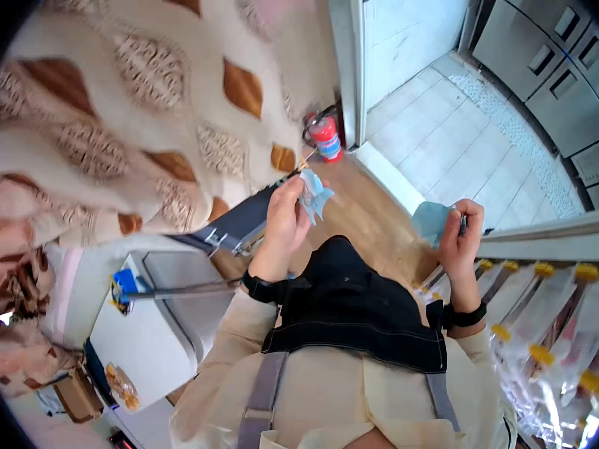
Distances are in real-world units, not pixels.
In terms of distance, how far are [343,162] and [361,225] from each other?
395mm

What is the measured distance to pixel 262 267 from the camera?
33.0cm

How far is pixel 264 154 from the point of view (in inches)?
30.29

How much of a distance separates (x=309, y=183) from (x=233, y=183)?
23.01 inches

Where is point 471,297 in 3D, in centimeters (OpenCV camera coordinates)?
(25.7, 11.0, 26.2)

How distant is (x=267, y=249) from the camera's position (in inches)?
12.66

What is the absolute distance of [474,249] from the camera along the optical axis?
243 millimetres

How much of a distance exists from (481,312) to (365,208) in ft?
3.42

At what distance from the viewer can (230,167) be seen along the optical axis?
2.447ft

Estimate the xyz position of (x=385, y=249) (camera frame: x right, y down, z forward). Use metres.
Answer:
(0.488, 0.142, 1.236)

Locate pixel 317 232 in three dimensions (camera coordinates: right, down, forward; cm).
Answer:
(11.0, 4.8, 142.0)

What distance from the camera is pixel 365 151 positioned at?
1.37 m

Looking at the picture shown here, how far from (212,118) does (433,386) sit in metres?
0.70

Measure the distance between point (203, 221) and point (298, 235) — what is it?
54.0cm

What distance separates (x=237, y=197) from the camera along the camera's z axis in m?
0.85

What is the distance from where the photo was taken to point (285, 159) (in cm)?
83.5

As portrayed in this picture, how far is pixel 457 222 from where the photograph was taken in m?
0.24
